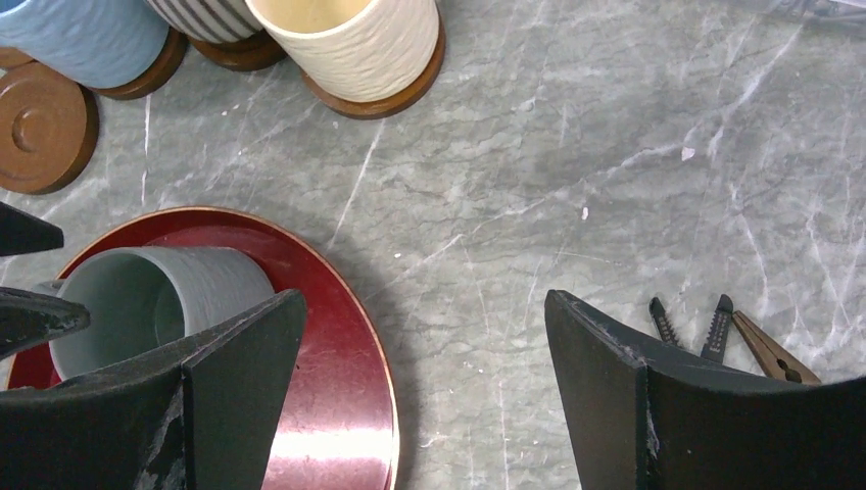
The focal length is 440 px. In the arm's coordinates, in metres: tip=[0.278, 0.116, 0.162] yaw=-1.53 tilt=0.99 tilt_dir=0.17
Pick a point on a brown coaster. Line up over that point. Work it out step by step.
Brown coaster: pixel (49, 112)
Where the gripper would land: (478, 294)
Offset right in the picture ≈ -0.350 m
Offset up in the picture ≈ 0.146 m
Picture right, in the arm's axes = (cos(yaw), sin(yaw)) = (cos(-1.53), sin(-1.53)) = (0.041, -0.999)
Picture up, in the arm's axes = (-sin(yaw), cos(yaw)) = (0.999, 0.041)
Move = offset right × picture right + offset up × picture up = -0.350 × (0.041, -0.999) + 0.146 × (0.999, 0.041) = (0.132, 0.356) m
New position = tip + move = (0.278, 0.116) + (0.132, 0.356) = (0.410, 0.472) m
Length of the move = √(0.132² + 0.356²) = 0.380 m
Lined up to begin with (within 0.02 m)? 0.380 ≥ 0.02, so no
